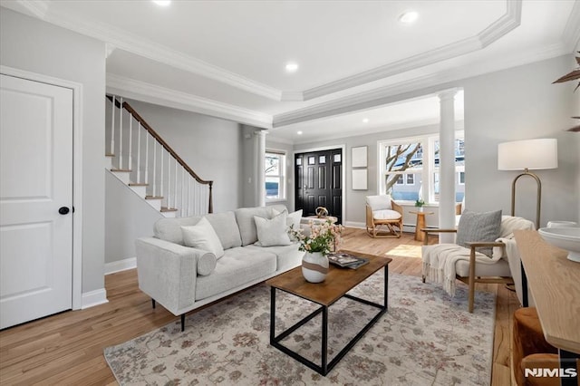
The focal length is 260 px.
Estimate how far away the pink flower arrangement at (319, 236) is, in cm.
195.4
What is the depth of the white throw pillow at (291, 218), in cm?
335.0
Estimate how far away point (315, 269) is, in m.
1.87
